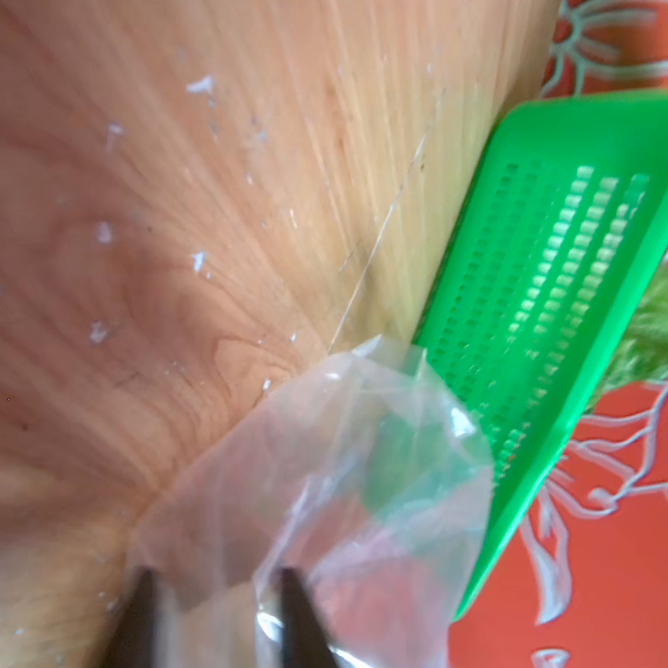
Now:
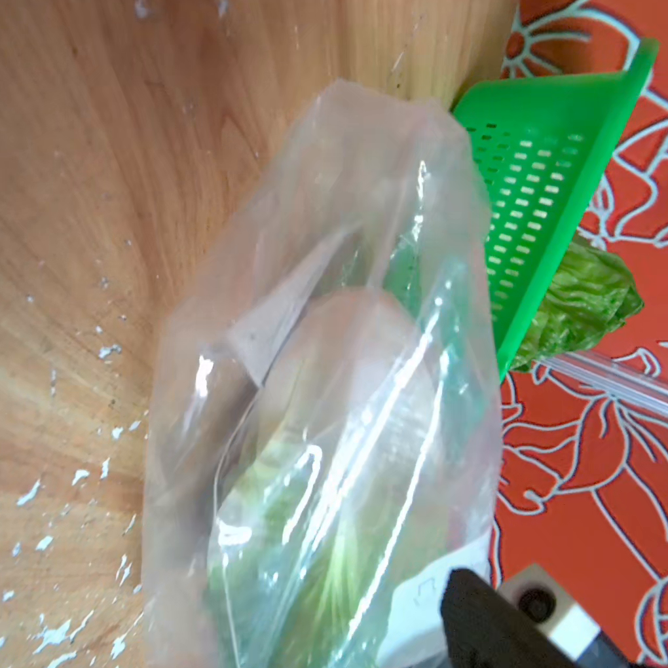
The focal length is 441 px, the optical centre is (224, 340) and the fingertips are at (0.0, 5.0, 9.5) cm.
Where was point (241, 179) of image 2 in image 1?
[244, 373]
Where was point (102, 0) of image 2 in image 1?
[48, 363]
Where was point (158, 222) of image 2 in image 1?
[153, 474]
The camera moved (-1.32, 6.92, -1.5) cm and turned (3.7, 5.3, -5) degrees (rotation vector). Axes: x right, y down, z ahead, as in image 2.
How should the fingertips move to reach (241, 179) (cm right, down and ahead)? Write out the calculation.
In image 1: (244, 373)
Lens distortion: small
With the camera's turn undone = (244, 373) rotated by (-3.7, -5.3, 5) degrees = (199, 402)
Parallax in y = 402 - 179 = 223 px
Pixels from centre = 402 - 340 = 62 px
Depth = (focal length * move down - pixels from centre * move ahead) / parallax = (441 * 6.92 - 62 * (-1.5)) / 223 = (3051.72 - (-93)) / 223 = 3144.72 / 223 = 14.1 cm
Right of the camera ≈ 0.5 cm
Down from the camera ≈ -4.8 cm
Offset = (right, down, depth) - fingertips = (0.5, -4.8, 14.1) - (0.0, 5.0, 9.5) = (0.5, -9.8, 4.6) cm
Between the fingers? no
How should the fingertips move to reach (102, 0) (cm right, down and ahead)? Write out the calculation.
In image 1: (48, 363)
Lens distortion: small
With the camera's turn undone = (48, 363) rotated by (-3.7, -5.3, 5) degrees = (-5, 375)
Parallax in y = 375 - 0 = 375 px
Pixels from centre = 375 - 340 = 35 px
Depth = (focal length * move down - pixels from centre * move ahead) / parallax = (441 * 6.92 - 35 * (-1.5)) / 375 = (3051.72 - (-52.5)) / 375 = 3104.22 / 375 = 8.3 cm
Right of the camera ≈ -2.3 cm
Down from the camera ≈ -6.0 cm
Offset = (right, down, depth) - fingertips = (-2.3, -6.0, 8.3) - (0.0, 5.0, 9.5) = (-2.3, -11.0, -1.2) cm
Between the fingers? no
